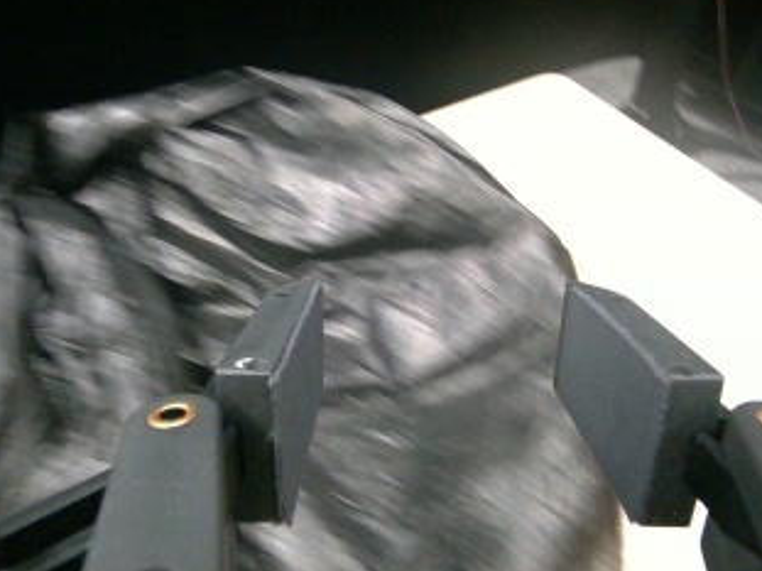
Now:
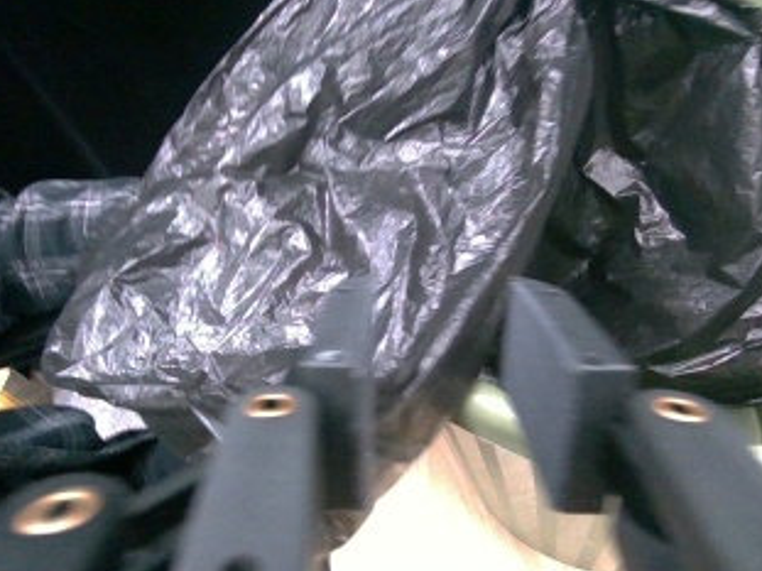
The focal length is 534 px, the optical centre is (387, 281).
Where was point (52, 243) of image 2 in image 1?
out of view
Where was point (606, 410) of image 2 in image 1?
on the gripper
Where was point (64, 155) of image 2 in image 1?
out of view
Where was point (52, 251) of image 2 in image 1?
out of view
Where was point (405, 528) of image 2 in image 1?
out of view
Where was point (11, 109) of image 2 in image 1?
out of view
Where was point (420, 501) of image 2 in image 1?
out of view
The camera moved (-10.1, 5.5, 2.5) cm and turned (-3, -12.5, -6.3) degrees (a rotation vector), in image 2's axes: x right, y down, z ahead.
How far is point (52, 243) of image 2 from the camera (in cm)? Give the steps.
Match in image 1: out of view, so can't triangulate
Depth ~ 40.1 cm
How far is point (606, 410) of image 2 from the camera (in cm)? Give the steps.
Match in image 1: it moves with the camera, so can't triangulate
Depth ~ 7.2 cm
